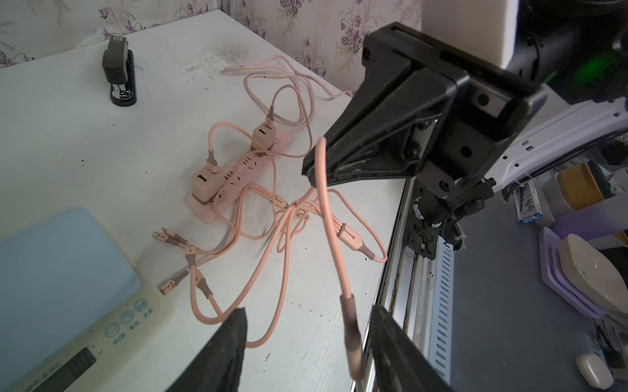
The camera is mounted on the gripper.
Query: To line the hand up with the scale at (81, 328), how far left or right, and how far up or down? (Unit: cm)
Result: left: 22.3 cm, down: 12.0 cm
Query: Measure the gap from the fingertips to the pink power strip. (Unit: cm)
Result: 31.2 cm
Query: How far ahead of your fingertips is the scale at (81, 328), counting only the way the gripper faces? (Unit: cm)
Result: 7.4 cm
